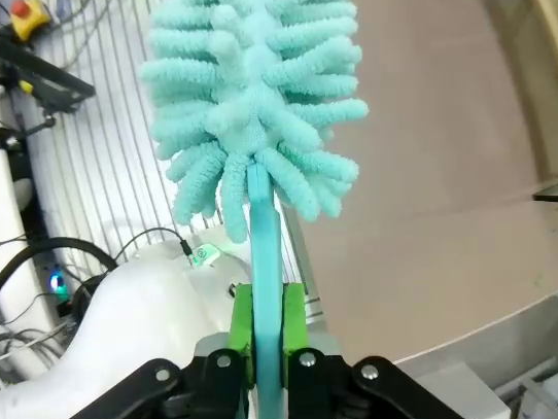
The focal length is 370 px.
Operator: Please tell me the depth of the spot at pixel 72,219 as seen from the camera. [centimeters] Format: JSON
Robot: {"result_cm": 69.1}
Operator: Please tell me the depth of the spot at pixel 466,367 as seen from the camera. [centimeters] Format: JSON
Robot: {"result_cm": 133.7}
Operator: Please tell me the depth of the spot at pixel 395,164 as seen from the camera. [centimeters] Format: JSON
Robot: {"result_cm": 55.9}
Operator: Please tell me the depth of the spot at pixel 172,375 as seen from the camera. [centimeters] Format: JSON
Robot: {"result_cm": 9.4}
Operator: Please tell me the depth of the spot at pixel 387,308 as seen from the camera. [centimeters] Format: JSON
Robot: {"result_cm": 57.4}
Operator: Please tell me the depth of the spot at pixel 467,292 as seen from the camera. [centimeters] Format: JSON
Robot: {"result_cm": 57.4}
